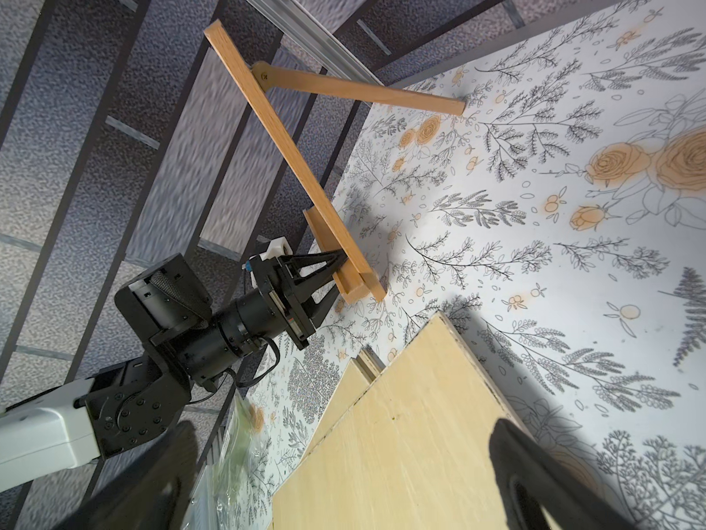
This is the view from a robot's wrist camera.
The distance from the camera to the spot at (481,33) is 15 inches.
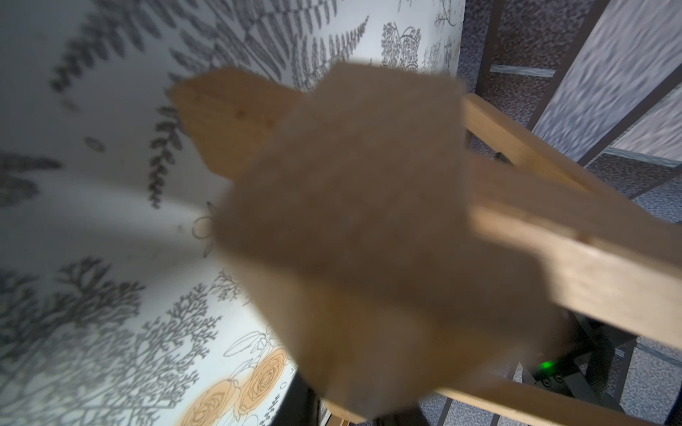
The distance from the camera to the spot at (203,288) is 3 inches.
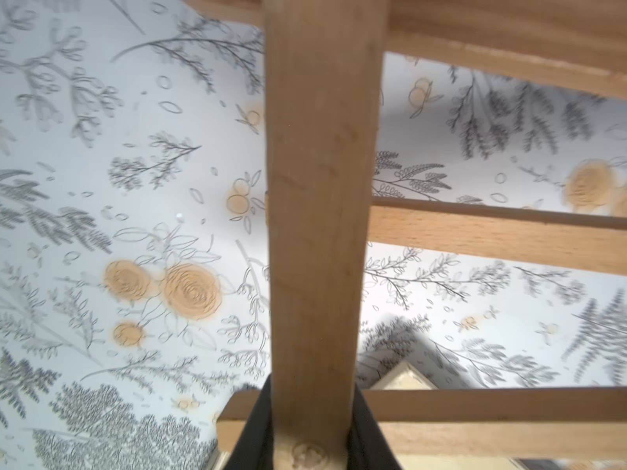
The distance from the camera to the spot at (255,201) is 6 inches.
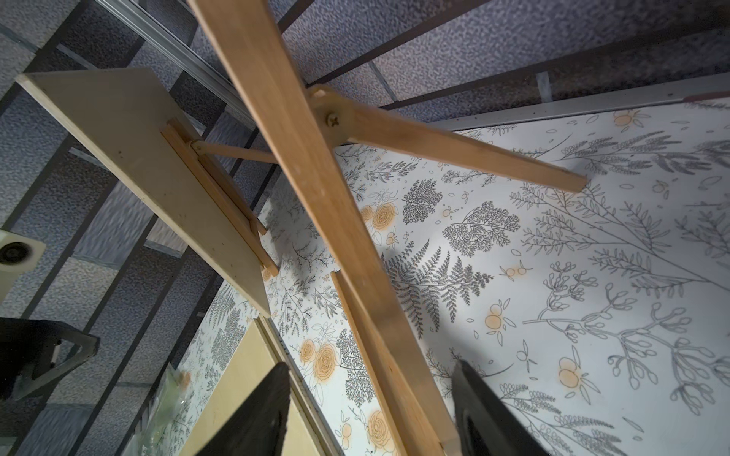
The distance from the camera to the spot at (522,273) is 9 inches.
